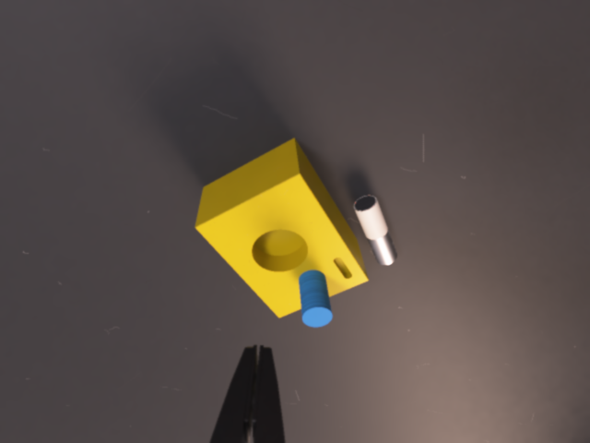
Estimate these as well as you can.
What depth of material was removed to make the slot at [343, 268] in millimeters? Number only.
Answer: 7
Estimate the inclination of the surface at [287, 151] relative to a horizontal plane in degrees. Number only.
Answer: 90
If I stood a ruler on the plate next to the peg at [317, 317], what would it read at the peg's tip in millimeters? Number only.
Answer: 40
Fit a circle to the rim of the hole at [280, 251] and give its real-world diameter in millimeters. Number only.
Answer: 44
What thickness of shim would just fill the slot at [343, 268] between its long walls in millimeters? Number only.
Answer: 7
